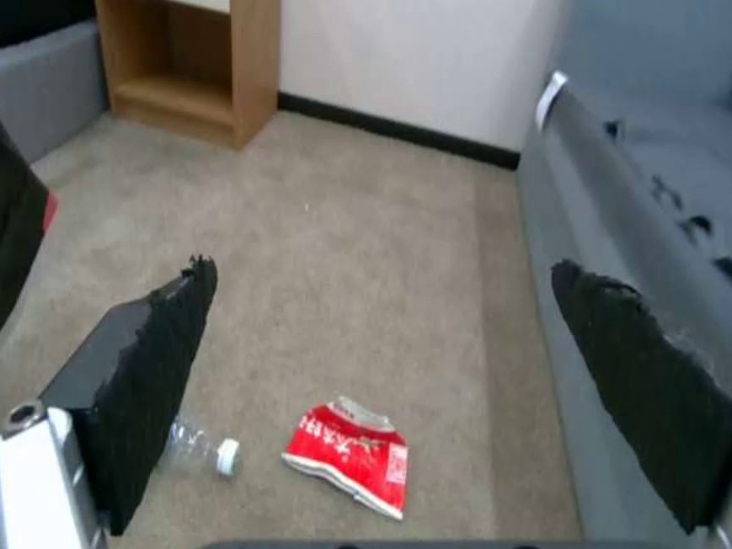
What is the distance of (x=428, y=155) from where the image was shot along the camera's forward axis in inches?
53.17

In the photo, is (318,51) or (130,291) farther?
(318,51)

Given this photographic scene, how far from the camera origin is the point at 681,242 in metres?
0.445

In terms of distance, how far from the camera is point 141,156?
3.458ft

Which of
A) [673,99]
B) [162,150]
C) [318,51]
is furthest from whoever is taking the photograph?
[318,51]

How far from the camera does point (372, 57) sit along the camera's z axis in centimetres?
131.0

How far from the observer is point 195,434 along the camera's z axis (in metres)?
0.527

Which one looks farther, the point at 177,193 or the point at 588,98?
the point at 177,193

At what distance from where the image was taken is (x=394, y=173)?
47.88 inches

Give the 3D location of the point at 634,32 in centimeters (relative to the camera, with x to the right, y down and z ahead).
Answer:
(65.8, -44.6, 102.2)

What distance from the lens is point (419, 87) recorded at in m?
1.319

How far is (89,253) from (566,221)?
0.890 m

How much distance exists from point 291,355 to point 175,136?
751mm

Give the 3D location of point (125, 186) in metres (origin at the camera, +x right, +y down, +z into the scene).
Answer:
(-0.568, -0.156, 0.945)

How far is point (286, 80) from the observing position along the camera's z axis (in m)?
1.387

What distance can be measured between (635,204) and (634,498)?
0.274 meters

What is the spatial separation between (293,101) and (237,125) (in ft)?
1.052

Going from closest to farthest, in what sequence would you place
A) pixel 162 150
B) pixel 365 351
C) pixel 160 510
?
1. pixel 160 510
2. pixel 365 351
3. pixel 162 150

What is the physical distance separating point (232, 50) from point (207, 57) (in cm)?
36.2

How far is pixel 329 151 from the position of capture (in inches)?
49.03

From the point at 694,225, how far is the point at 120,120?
132.0 centimetres

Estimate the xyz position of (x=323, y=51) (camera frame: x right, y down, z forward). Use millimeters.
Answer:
(-141, -543, 1331)

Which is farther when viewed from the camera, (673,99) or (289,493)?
(673,99)
